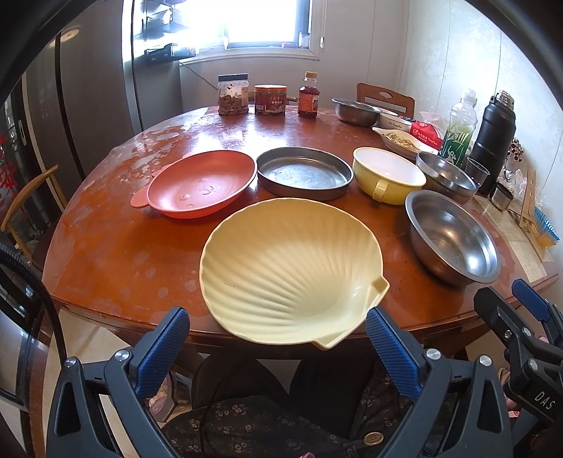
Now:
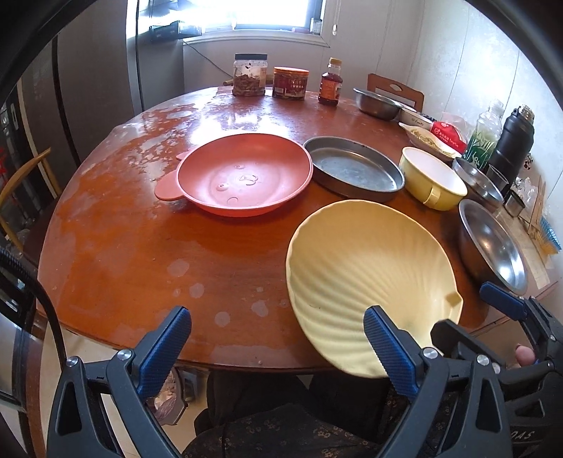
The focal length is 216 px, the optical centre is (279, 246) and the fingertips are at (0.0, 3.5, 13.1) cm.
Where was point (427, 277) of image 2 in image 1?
[357, 265]
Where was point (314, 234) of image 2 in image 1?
[237, 228]
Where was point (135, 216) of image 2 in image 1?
[118, 222]
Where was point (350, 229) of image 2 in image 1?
[277, 223]
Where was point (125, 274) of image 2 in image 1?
[105, 263]
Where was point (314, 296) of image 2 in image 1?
[230, 277]
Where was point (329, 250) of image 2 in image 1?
[252, 241]
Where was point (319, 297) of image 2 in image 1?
[237, 278]
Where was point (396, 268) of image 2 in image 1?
[321, 256]
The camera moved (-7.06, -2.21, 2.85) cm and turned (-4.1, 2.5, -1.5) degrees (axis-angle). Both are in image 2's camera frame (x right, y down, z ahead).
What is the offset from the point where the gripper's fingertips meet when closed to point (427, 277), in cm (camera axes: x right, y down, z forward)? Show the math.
Same point in image 1: (357, 265)
Lens distortion: too large to triangulate
Depth by eye ≈ 15.6 cm
Right of the camera ≈ 13.0 cm
Down from the camera ≈ 2.7 cm
From the fingertips = (right, down, depth) − fingertips = (13.0, 2.7, 15.6) − (0.0, 3.5, 13.1) = (13.0, -0.8, 2.5) cm
Between the fingers? no
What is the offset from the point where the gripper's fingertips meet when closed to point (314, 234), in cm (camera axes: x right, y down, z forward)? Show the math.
Same point in image 1: (237, 228)
Lens distortion: small
Corrected for the turn = (237, 228) rotated by (4.1, -2.5, 1.5) degrees = (227, 211)
Disparity in x = 227 − 314 = -87 px
Pixels from centre = 227 − 279 = -52 px
Depth = (focal length × move right − pixels from centre × move ahead) ÷ disparity = (216 × (-7.06) − (-52) × 2.85) ÷ (-87) = (-1524.96 − (-148.2)) ÷ (-87) = -1376.76 ÷ (-87) = 15.8 cm
Right of the camera = (x − centre x) × depth ÷ focal length = (314 − 279) × 15.8 ÷ 216 = 2.6 cm
Down from the camera = (y − centre y) × depth ÷ focal length = (234 − 246) × 15.8 ÷ 216 = -0.9 cm
From the fingertips = (right, down, depth) − fingertips = (2.6, -0.9, 15.8) − (0.0, 3.5, 13.1) = (2.6, -4.4, 2.7) cm
Between the fingers? no
